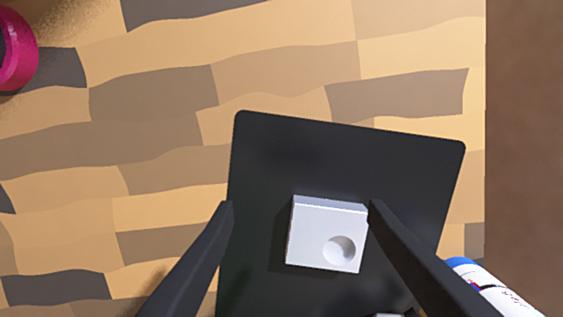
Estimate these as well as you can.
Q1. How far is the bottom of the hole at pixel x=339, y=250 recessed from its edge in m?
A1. 0.013m

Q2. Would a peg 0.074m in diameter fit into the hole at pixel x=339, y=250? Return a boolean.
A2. false

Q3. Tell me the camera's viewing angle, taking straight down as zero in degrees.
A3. 10°

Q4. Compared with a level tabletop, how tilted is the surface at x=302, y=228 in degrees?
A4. 0°

